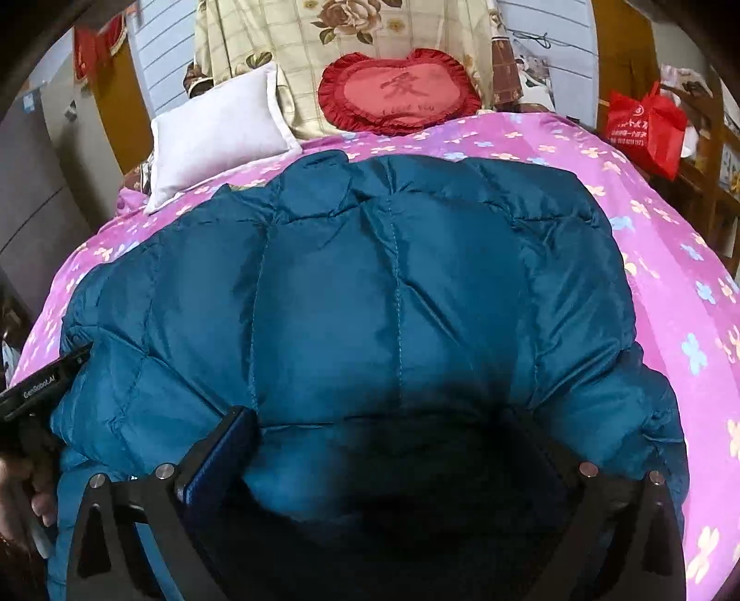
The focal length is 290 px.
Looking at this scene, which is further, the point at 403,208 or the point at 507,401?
the point at 403,208

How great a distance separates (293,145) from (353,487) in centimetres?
69.5

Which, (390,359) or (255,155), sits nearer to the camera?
(390,359)

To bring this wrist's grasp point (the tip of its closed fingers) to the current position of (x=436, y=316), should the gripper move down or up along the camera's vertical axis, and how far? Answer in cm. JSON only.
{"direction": "up", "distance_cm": 4.1}

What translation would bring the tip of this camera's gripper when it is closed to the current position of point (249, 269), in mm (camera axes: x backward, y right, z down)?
(-2, -63, -66)

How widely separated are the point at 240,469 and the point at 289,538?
3.2cm

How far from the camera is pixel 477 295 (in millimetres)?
112

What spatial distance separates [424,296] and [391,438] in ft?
0.187

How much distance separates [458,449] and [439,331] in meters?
0.046

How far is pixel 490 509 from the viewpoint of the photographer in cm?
8.2

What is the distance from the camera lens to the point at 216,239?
140mm

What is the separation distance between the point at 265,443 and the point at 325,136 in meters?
0.824

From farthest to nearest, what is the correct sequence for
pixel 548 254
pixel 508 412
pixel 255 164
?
pixel 255 164 > pixel 548 254 > pixel 508 412

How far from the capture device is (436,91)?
0.563m

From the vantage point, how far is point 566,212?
0.121 m

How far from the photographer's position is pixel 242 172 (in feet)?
1.654

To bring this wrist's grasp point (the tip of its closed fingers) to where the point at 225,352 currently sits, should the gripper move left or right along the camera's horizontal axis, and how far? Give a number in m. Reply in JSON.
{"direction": "left", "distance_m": 0.067}

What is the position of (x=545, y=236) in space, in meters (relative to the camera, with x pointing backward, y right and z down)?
(-0.119, 0.086, -0.045)

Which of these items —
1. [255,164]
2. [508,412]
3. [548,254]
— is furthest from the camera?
[255,164]

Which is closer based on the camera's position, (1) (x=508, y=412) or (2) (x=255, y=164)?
(1) (x=508, y=412)

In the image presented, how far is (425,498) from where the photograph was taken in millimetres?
90

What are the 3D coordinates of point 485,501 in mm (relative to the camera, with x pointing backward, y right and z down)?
(-85, 42, 64)

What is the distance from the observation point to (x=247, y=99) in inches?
19.88

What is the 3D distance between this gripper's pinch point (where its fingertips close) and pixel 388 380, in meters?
0.030

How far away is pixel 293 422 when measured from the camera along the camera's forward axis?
0.347 ft

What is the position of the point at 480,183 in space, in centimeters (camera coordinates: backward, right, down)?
(-13.6, 6.0, -8.0)

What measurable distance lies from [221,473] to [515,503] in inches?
4.06
